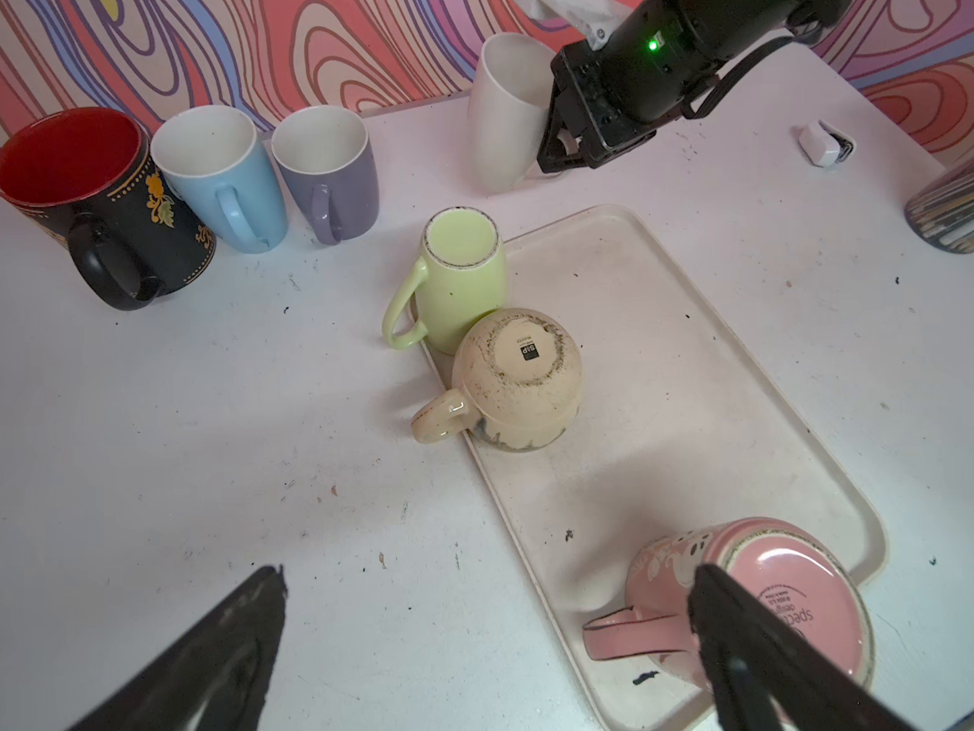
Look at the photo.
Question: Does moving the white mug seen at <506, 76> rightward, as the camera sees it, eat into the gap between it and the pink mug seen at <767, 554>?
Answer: yes

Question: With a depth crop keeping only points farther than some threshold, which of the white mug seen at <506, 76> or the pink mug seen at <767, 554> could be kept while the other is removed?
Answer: the white mug

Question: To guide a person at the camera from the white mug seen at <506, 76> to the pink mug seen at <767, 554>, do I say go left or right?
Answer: right

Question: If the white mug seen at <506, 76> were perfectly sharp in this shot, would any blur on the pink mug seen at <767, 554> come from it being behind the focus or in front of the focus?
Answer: in front of the focus

